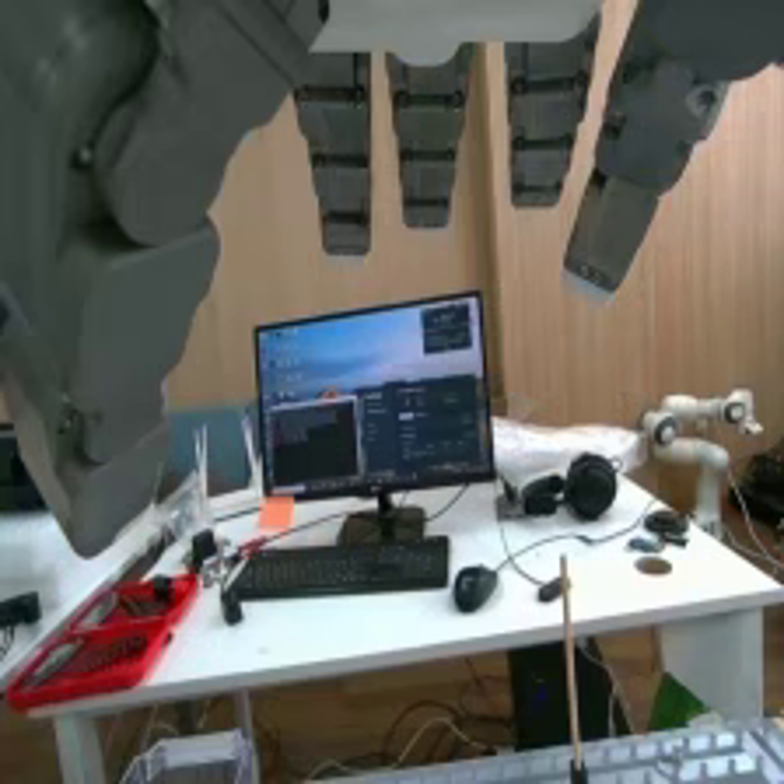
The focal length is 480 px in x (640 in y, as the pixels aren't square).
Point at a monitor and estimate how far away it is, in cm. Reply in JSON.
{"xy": [383, 400], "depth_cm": 110.7}
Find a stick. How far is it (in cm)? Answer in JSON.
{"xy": [575, 726], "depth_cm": 37.3}
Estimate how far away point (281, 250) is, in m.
2.779
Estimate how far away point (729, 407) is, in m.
2.456
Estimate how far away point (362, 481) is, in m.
1.108
